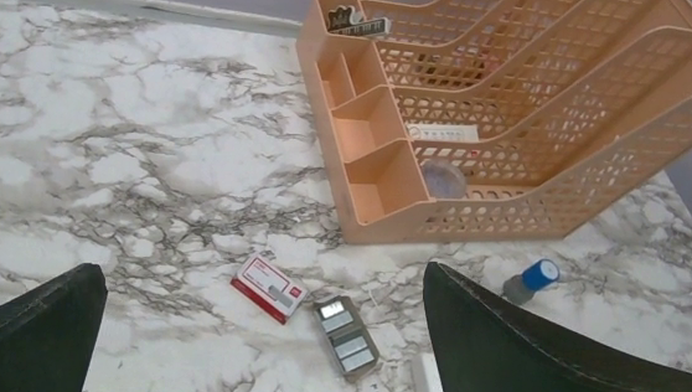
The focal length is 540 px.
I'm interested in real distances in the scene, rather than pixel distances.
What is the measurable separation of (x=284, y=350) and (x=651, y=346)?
0.469m

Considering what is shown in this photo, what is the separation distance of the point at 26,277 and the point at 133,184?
14.1 cm

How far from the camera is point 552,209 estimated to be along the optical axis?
0.648m

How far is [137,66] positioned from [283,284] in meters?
0.331

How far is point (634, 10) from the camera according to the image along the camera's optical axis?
63.2 cm

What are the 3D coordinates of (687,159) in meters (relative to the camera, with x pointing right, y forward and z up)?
(0.544, 0.920, 0.058)

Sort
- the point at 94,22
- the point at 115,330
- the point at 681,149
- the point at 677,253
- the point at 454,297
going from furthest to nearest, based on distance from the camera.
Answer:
the point at 677,253
the point at 94,22
the point at 681,149
the point at 115,330
the point at 454,297

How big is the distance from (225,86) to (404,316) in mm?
356

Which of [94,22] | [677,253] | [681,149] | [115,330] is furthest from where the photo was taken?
[677,253]

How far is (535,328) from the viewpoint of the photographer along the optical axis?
101 millimetres

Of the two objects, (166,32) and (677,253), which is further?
(677,253)

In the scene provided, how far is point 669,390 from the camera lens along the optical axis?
0.214 feet

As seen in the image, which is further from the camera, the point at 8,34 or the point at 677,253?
the point at 677,253

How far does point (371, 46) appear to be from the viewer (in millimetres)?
680

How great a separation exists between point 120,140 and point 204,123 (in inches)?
3.93

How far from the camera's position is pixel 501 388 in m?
0.100

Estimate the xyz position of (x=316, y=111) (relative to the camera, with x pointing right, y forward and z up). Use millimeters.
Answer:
(-39, 686, 108)

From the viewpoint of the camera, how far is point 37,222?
486 mm

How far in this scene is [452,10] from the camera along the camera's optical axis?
2.530 feet

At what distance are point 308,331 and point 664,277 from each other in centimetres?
52.7

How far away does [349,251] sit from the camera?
1.979 ft

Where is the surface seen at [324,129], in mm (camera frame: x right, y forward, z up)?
(-29, 662, 81)
